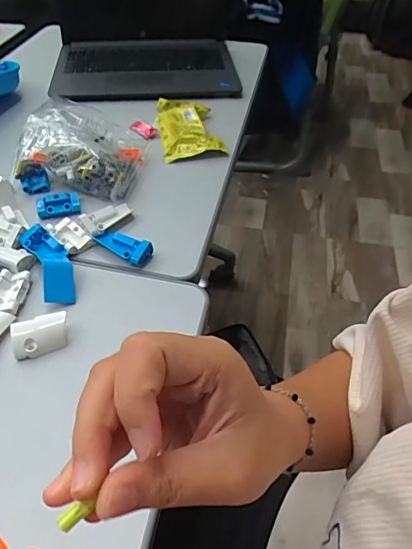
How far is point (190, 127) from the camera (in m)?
0.664
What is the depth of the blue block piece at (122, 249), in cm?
49.6
